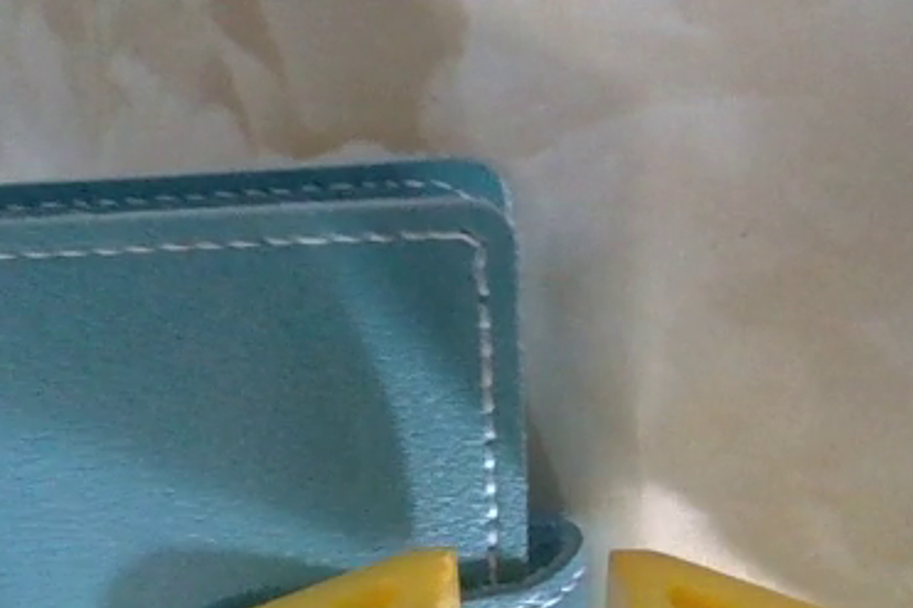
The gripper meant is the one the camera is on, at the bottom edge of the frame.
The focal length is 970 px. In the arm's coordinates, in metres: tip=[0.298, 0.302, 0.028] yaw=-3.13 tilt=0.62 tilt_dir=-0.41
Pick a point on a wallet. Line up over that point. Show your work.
Wallet: pixel (62, 424)
Going straight down, the gripper lands at: (570, 567)
Gap right in the image ≈ -0.047 m
Gap up in the image ≈ 0.014 m
Image right, in the arm's axes = (cos(yaw), sin(yaw)) = (cos(-3.13), sin(-3.13)) = (-1.000, -0.012)
Image up, in the arm's axes = (-sin(yaw), cos(yaw)) = (0.012, -1.000)
Move = gap right × image right + gap up × image up = -0.047 × (-1.000, -0.012) + 0.014 × (0.012, -1.000) = (0.047, -0.013) m
New position = tip + move = (0.298, 0.302) + (0.047, -0.013) = (0.345, 0.289) m
Distance to move = √(0.047² + (-0.013)²) = 0.049 m
Lined up to begin with (within 0.02 m)? 0.049 ≥ 0.02, so no
